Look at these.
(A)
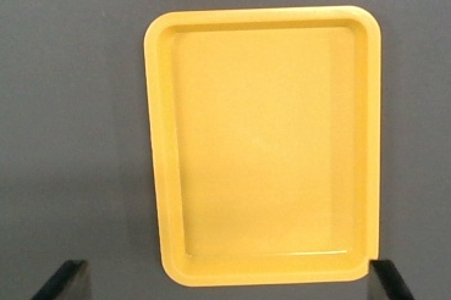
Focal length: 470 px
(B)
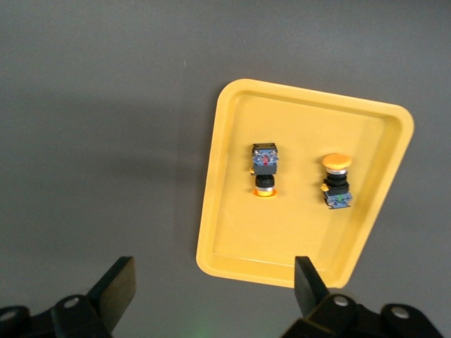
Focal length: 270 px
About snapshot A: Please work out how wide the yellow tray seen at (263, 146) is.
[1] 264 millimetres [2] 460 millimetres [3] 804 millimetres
[1] 264 millimetres
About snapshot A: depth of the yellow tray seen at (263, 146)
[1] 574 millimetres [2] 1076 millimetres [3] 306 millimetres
[1] 574 millimetres
